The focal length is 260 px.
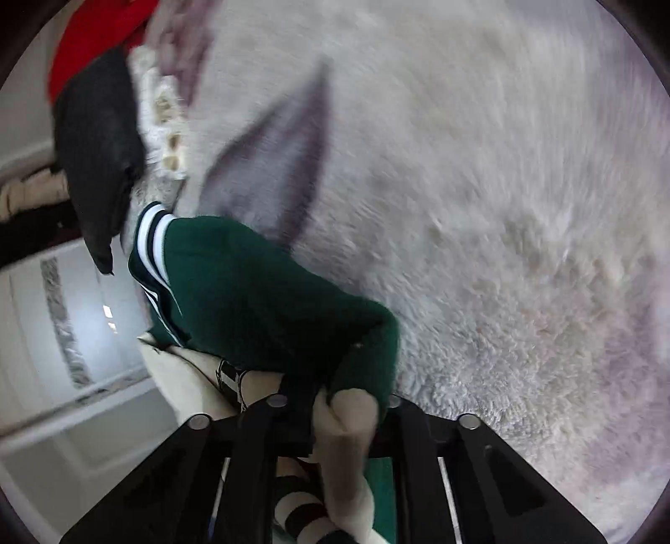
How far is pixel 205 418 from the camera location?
71mm

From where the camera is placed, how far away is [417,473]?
0.051m

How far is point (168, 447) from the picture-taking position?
0.182 feet

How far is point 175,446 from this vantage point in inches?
2.23

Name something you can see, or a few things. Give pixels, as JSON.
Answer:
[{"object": "striped cuff", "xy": [301, 506]}, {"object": "jacket", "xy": [260, 292]}, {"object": "cream sleeve", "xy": [347, 419]}]

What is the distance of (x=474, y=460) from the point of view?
0.052m
